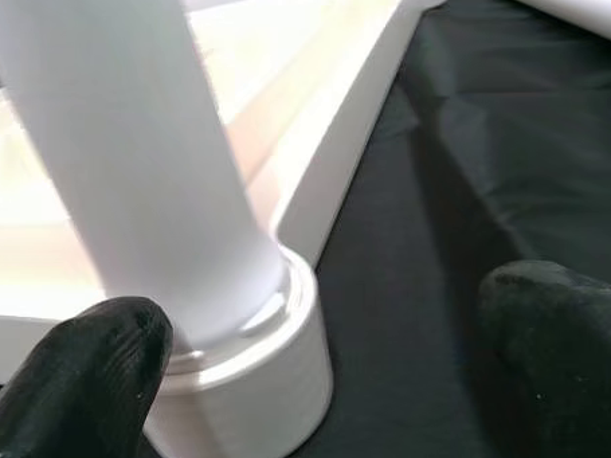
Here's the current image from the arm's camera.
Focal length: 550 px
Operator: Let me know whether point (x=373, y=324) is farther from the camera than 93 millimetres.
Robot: Yep.
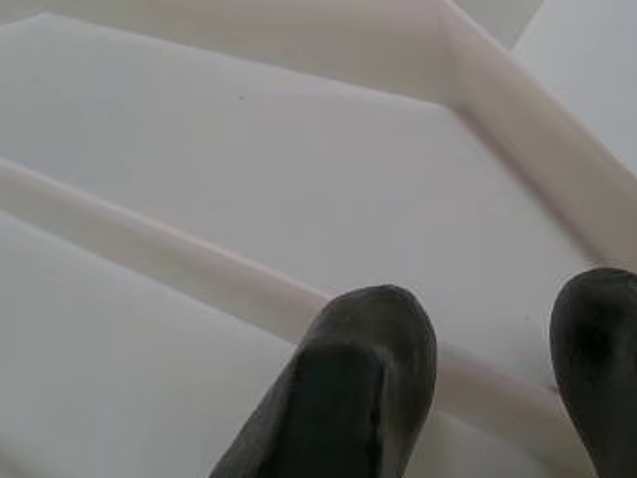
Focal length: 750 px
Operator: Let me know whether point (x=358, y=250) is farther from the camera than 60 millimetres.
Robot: Yep.
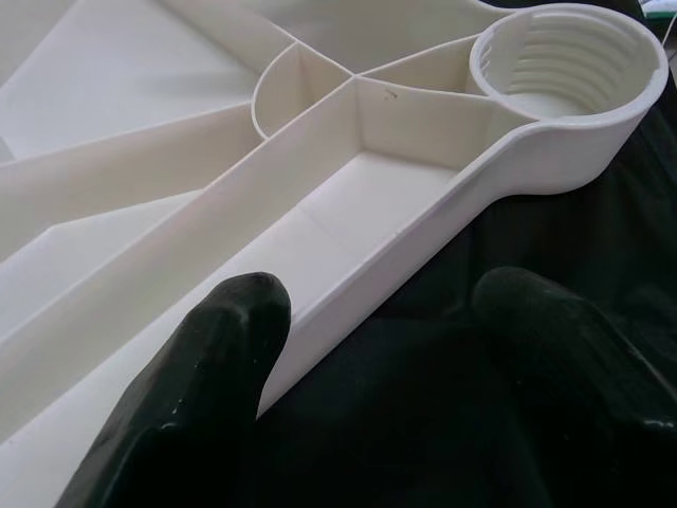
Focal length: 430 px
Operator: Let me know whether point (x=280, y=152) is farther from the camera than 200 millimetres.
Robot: Nope.
